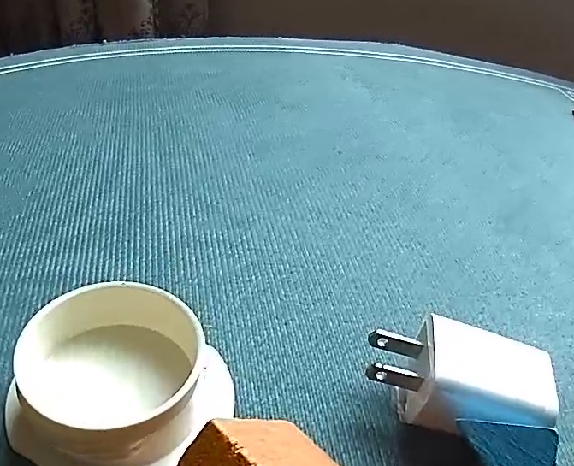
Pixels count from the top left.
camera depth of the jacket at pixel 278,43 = jacket not found
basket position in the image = basket not found
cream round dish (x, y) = 112,389
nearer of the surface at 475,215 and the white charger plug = the white charger plug
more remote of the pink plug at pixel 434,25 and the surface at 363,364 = no pink plug in view
